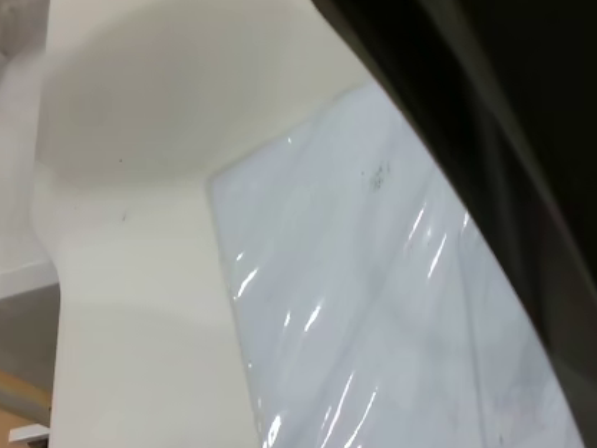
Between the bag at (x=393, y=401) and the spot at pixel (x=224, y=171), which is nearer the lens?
bag at (x=393, y=401)

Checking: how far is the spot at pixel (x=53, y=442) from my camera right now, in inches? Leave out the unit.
15.4

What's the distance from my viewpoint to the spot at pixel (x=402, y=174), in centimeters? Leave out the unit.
36.8

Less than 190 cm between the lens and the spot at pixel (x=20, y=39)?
Yes.

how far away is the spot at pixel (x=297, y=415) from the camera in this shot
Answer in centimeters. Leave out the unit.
34.0

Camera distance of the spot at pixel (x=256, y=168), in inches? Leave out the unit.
16.2

